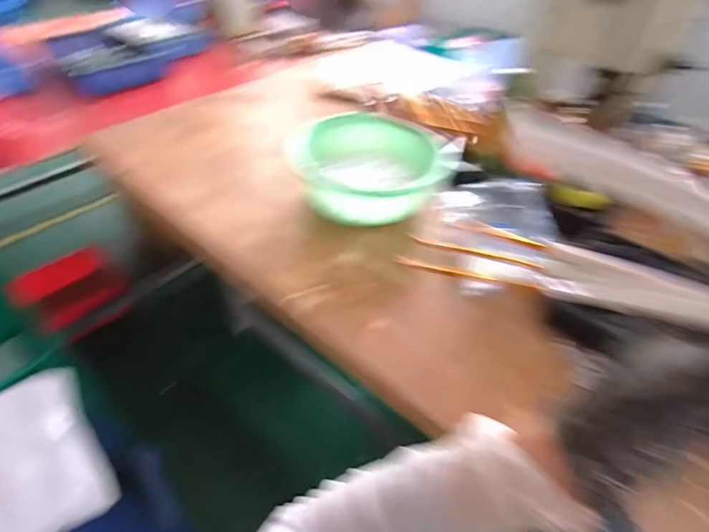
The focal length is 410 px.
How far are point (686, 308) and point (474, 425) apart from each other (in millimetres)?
138

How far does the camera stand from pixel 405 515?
25.8 centimetres

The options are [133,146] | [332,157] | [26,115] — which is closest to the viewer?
[332,157]

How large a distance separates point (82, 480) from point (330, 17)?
2098 mm

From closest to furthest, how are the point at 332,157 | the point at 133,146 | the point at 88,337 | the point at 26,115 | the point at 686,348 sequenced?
the point at 686,348
the point at 332,157
the point at 133,146
the point at 26,115
the point at 88,337

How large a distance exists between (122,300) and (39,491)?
949 mm

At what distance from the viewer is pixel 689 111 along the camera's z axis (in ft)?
6.503

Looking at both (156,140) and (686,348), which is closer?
(686,348)

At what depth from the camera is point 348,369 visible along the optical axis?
65.1cm

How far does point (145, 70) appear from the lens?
136.6 cm

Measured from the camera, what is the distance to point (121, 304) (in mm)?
1478

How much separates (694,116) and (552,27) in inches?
60.61

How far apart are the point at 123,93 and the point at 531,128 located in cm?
127.6

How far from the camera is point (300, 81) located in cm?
143.1

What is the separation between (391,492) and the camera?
0.268 meters

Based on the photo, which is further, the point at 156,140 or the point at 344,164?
the point at 156,140

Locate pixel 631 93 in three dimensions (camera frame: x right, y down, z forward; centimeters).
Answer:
(59.7, -37.2, 88.0)

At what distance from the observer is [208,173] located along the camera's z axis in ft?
3.311

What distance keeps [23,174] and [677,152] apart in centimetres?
255.3

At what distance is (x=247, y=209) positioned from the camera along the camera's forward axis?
904 millimetres

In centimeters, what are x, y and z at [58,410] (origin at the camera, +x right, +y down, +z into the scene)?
(-52.0, 25.3, 71.6)

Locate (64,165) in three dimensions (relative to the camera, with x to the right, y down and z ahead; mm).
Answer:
(-1378, -475, 1936)

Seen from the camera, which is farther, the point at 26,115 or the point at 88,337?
the point at 88,337
